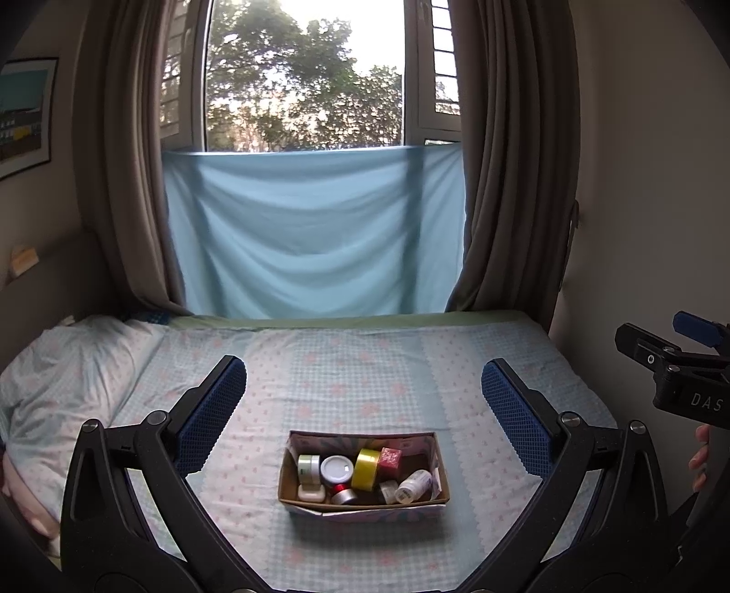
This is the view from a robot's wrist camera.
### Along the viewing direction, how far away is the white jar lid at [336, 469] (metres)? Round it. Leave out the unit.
0.49

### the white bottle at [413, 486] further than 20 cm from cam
yes

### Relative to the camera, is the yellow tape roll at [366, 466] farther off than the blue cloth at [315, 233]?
no

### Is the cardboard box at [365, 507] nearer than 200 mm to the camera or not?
no

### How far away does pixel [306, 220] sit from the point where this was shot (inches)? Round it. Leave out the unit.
43

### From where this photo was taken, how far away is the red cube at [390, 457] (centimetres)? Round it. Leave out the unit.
47

